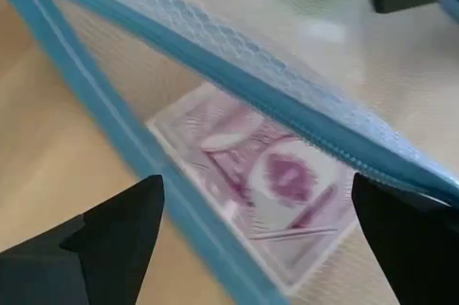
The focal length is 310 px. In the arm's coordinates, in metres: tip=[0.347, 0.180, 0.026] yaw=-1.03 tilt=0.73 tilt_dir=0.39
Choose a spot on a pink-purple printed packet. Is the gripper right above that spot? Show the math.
Pink-purple printed packet: pixel (265, 187)
Going straight down, the gripper lands at: (243, 203)
Error right in the picture: about 0.010 m
Error up in the picture: about 0.008 m
Picture right, in the arm's axes = (cos(yaw), sin(yaw)) = (cos(-1.03), sin(-1.03)) = (0.515, -0.857)
Picture up, in the arm's axes = (-sin(yaw), cos(yaw)) = (0.857, 0.515)
Move = error right * picture right + error up * picture up = 0.010 * (0.515, -0.857) + 0.008 * (0.857, 0.515) = (0.012, -0.004) m
Target = tip + move = (0.347, 0.180) + (0.012, -0.004) = (0.359, 0.176) m
Distance to move = sqrt(0.012^2 + (-0.004)^2) = 0.013 m
Lined up (within 0.02 m)? 0.013 < 0.02, so yes
